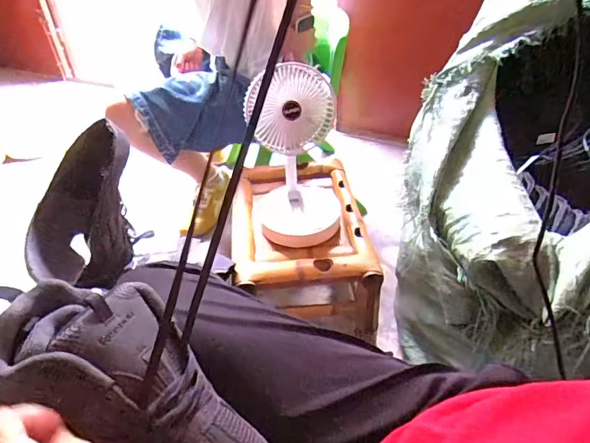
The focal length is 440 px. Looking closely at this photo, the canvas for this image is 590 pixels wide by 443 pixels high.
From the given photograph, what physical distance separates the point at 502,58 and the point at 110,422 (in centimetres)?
77.0

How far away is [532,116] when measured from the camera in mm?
817

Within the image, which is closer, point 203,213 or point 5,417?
point 5,417

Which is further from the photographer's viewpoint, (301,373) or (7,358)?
(301,373)

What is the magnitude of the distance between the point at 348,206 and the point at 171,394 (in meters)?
0.65

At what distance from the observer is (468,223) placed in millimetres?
639

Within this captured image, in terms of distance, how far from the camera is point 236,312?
0.43 meters

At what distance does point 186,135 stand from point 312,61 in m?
0.49

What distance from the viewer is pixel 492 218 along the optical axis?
0.62m

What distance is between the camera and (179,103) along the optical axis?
0.99m

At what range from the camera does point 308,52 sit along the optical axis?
1.23 metres

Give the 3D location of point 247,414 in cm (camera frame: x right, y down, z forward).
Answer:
(-4.1, 16.4, 38.5)

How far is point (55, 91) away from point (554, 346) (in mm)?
2239

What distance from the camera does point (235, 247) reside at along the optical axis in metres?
1.01

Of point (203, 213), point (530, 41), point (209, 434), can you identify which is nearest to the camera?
point (209, 434)

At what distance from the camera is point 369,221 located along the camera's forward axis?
129.1 centimetres

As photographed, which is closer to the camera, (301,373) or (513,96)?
(301,373)

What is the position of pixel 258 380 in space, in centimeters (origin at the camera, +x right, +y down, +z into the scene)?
(-3.3, 13.9, 39.5)

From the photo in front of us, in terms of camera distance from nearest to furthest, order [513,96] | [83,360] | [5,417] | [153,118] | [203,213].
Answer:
[5,417] < [83,360] < [513,96] < [153,118] < [203,213]

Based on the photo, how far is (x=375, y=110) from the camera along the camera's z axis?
200.0 cm

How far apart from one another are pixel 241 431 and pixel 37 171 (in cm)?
145.0

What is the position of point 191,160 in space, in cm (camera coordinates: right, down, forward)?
(-29.0, -17.0, 119.4)

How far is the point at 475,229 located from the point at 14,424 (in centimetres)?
56.8
